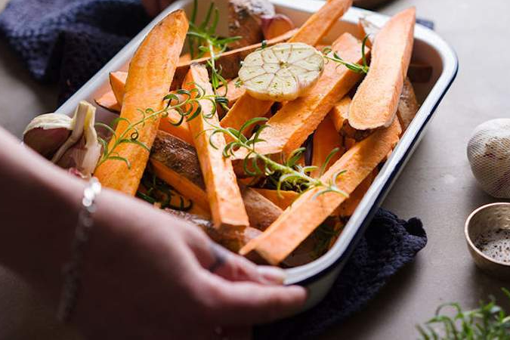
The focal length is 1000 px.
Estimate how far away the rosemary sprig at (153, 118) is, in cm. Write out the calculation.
Endpoints: (100, 162), (210, 96)
True span ≈ 9.0 cm
Apparent span = √((210 − 100)² + (162 − 96)²) = 128 px
Distance from the camera = focal length × true span / apparent span = 1000 × 9.0 / 128 = 70.3 cm
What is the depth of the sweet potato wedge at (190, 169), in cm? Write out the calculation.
Endpoints: (153, 142), (274, 220)
True span ≈ 9.9 cm
Apparent span = √((274 − 153)² + (220 − 142)²) = 144 px
Distance from the camera = focal length × true span / apparent span = 1000 × 9.9 / 144 = 68.8 cm
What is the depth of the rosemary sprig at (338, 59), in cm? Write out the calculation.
Endpoints: (322, 55), (366, 55)
True span ≈ 3.2 cm
Apparent span = 366 − 322 = 44 px
Distance from the camera = focal length × true span / apparent span = 1000 × 3.2 / 44 = 72.7 cm
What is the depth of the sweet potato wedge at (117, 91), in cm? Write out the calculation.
Endpoints: (124, 72), (120, 106)
True span ≈ 2.6 cm
Apparent span = √((124 − 120)² + (106 − 72)²) = 34 px
Distance from the camera = focal length × true span / apparent span = 1000 × 2.6 / 34 = 76.5 cm
